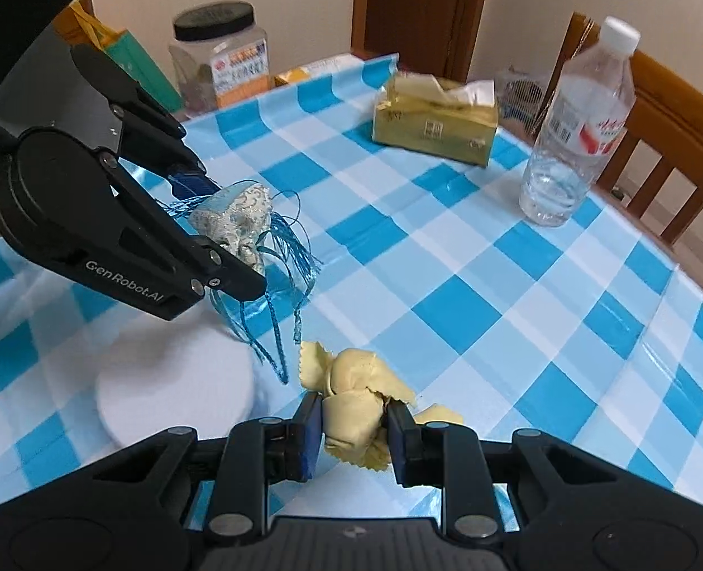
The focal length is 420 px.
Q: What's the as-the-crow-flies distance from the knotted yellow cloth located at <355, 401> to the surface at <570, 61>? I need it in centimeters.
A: ~32.9 cm
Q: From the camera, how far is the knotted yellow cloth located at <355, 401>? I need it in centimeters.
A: ~13.1 cm
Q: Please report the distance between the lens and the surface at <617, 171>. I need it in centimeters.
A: ~66.3 cm
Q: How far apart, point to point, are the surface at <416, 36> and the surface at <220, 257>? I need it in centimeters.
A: ~222.3 cm
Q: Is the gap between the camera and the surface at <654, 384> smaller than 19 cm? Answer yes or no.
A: No
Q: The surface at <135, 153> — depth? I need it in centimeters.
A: ~17.7 cm
